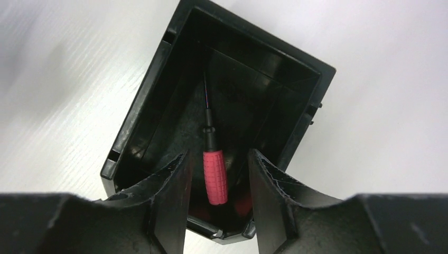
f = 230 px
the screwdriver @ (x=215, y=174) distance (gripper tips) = 7.6 cm.
